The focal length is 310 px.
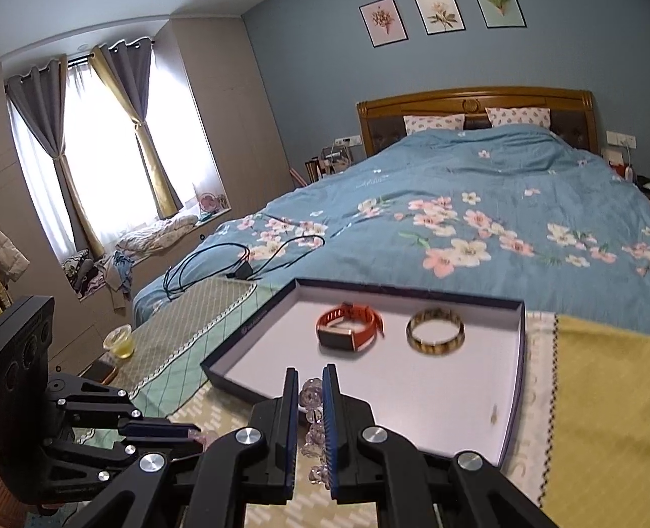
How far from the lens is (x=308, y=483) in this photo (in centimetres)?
19.2

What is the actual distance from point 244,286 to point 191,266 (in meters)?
0.577

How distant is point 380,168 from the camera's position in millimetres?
1598

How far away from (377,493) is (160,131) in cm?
294.4

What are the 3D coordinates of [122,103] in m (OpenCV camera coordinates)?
(-1.646, -1.419, 1.941)

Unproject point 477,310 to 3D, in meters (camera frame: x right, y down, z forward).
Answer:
(0.166, 0.047, 0.305)

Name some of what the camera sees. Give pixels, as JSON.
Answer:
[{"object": "clear crystal bead bracelet", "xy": [314, 423]}, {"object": "black cable", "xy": [226, 259]}]

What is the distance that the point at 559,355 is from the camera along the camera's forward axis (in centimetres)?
22.9

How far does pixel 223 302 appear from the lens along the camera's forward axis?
0.492m

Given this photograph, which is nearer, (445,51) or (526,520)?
(526,520)

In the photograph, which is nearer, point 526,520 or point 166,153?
point 526,520

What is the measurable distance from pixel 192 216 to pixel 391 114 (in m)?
1.770

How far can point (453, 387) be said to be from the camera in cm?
24.2

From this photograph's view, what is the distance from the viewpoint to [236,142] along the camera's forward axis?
257.3 centimetres

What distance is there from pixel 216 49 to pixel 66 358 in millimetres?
2845

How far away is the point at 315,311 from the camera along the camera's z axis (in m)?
0.403

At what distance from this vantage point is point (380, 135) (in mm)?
2286

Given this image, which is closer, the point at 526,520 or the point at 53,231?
the point at 526,520
